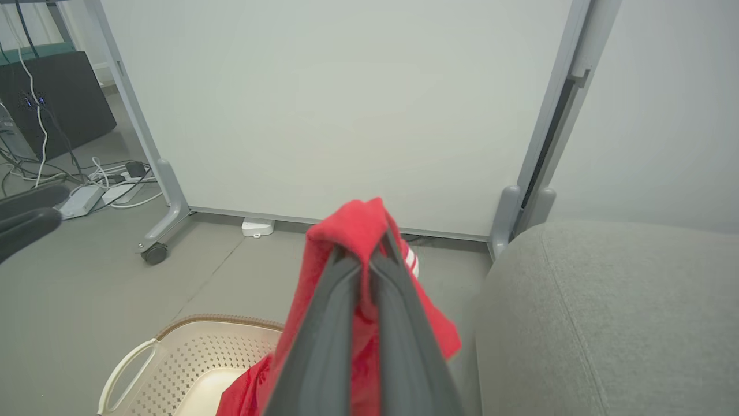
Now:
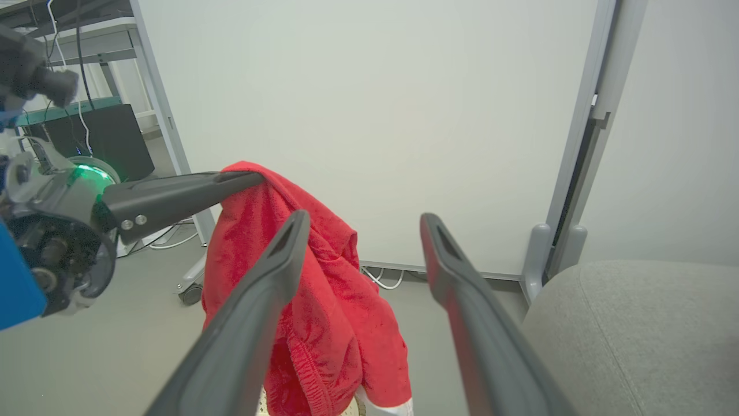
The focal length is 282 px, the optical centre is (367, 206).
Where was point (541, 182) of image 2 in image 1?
[515, 142]
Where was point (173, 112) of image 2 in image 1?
[121, 54]
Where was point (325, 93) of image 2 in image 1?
[289, 35]
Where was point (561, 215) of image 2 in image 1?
[532, 178]
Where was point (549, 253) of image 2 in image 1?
[517, 215]
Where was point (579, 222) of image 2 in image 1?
[549, 185]
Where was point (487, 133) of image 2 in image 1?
[463, 87]
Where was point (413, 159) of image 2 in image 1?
[385, 114]
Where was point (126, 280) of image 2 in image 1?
[85, 241]
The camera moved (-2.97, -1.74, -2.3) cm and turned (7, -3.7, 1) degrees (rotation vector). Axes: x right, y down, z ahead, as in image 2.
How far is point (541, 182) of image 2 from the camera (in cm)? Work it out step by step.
Same point in image 1: (515, 142)
Lens distortion: small
With the camera's turn undone = (515, 142) rotated by (-7, 3.7, -1) degrees = (535, 173)
Shift in y = 173 − 182 = -9 px, too small to triangulate
Depth ≈ 61.5 cm
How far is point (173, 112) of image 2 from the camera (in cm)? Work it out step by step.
Same point in image 1: (121, 54)
Lens distortion: too large to triangulate
Depth ≈ 72.9 cm
